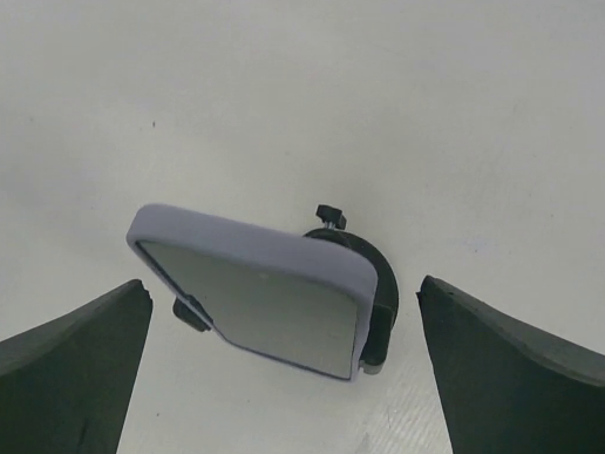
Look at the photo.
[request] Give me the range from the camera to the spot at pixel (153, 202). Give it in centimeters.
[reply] 41.9 centimeters
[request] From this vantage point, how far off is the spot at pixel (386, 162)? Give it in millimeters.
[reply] 418 millimeters
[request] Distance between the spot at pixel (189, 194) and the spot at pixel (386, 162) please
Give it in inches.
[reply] 7.2 inches
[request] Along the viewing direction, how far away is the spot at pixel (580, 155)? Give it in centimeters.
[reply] 41.0 centimeters
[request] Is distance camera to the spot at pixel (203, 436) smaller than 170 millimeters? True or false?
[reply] false
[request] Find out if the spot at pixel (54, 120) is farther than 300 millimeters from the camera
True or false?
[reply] true
